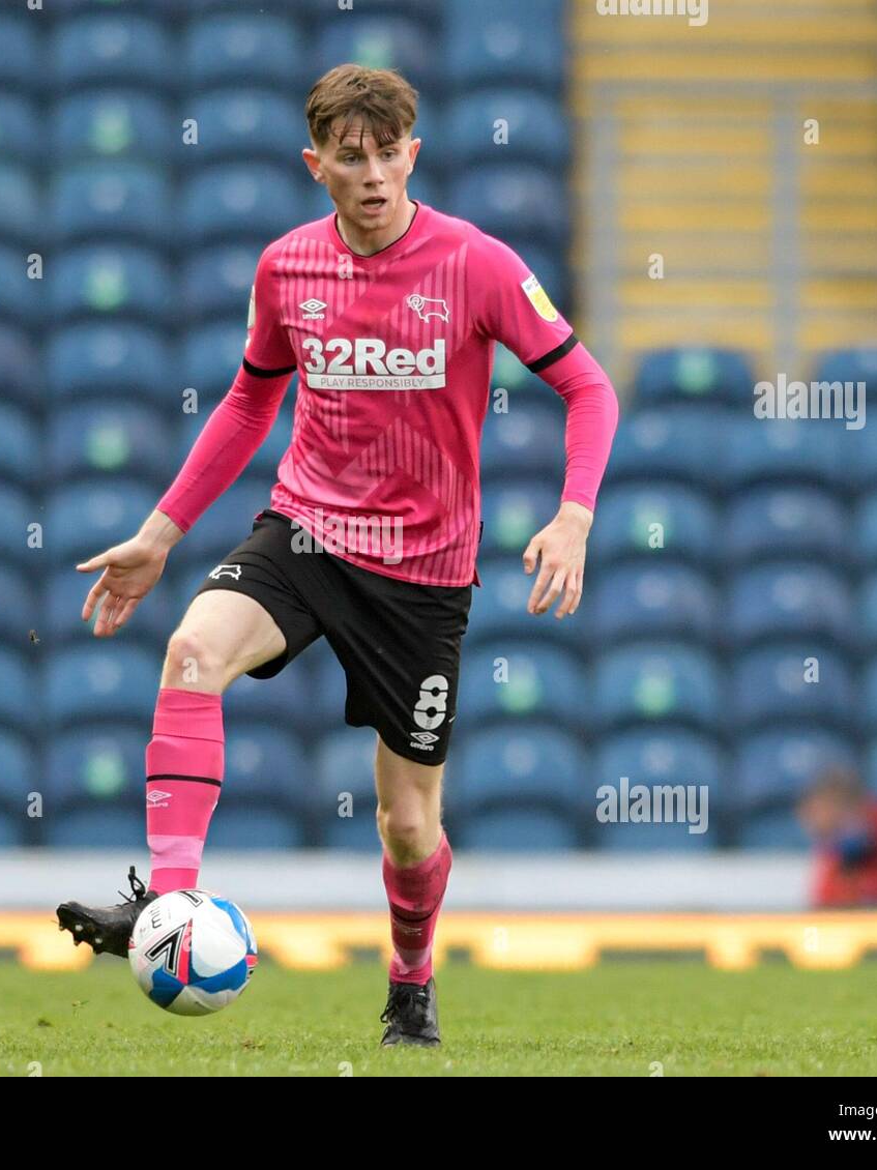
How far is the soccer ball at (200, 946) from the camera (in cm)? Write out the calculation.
Edge pixels: (127, 953), (257, 953)
Physical size ≈ 23.5 cm
Size in pixels = 257 - 127 = 130 px
Focal length ≈ 2330 px
Distance = focal length * physical size / size in pixels = 2330 * 23.5 / 130 = 421.2 cm
